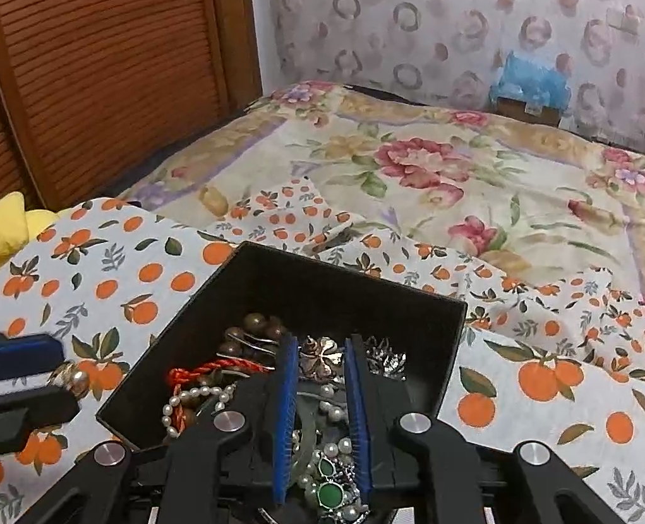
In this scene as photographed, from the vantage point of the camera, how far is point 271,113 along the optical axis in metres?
1.15

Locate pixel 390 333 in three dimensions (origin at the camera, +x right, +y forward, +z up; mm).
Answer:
(36, 201, -38)

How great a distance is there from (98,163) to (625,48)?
2100 mm

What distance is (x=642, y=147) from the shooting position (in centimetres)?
134.7

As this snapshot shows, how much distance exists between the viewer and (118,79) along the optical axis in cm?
82.8

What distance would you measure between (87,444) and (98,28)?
94.8 cm

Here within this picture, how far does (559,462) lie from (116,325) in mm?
273

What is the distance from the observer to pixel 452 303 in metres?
0.17

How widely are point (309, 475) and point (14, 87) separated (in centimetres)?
89.9

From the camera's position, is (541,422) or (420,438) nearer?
(420,438)

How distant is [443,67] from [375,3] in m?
0.47

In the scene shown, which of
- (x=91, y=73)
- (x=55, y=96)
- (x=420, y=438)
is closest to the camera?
(x=420, y=438)

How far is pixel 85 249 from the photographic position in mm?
318

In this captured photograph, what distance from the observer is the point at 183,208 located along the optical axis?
771 millimetres

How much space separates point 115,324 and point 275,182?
26.82 inches

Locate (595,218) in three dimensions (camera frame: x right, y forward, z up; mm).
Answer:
(640, 747, 98)

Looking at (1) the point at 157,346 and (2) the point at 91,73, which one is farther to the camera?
(2) the point at 91,73

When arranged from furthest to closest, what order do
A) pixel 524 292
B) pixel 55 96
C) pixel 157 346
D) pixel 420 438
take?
pixel 55 96 > pixel 524 292 > pixel 157 346 > pixel 420 438

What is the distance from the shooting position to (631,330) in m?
0.50

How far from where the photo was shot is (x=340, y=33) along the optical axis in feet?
5.90

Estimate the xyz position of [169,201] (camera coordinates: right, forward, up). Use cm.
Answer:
(-32.5, 77.8, 12.7)

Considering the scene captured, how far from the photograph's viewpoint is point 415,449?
0.07m

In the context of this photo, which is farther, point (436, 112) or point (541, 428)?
point (436, 112)
